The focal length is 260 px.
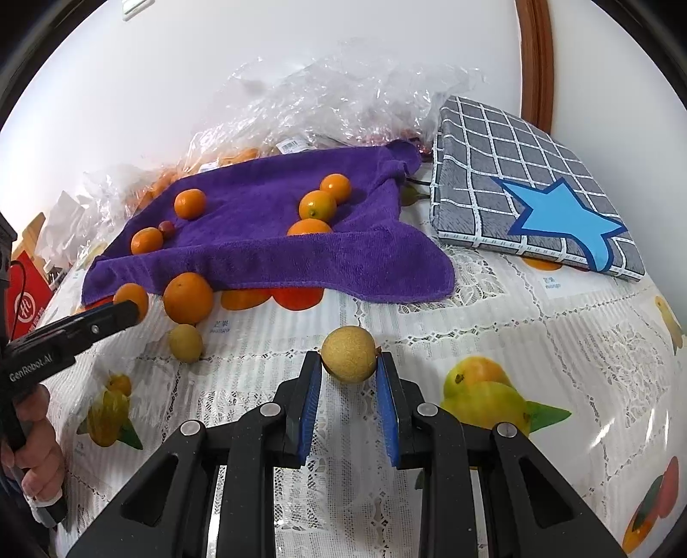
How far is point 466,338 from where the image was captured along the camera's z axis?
0.470ft

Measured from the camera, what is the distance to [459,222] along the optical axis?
0.187 meters

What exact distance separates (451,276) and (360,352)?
0.299 ft

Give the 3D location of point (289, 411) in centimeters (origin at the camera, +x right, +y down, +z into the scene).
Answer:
(-1.9, 3.9, 7.9)

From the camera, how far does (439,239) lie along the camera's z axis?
7.80 inches

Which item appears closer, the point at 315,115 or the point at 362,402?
the point at 362,402

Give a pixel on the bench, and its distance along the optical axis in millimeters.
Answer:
(494,301), 158 millimeters

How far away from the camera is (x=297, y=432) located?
7.1 centimetres

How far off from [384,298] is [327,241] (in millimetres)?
50

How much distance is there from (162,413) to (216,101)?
1.600 feet

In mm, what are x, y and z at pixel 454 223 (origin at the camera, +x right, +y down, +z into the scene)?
(81, -53, 188)

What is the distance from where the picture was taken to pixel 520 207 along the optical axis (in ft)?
0.668

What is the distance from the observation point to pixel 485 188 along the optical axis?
0.232 m

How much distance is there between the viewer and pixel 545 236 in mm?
166

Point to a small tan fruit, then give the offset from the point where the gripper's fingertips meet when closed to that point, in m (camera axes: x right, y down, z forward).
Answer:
(349, 354), offset (-0.001, -0.010, -0.017)

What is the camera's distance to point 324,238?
163mm

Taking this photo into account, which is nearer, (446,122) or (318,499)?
(318,499)

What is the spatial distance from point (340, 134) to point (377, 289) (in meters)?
0.294
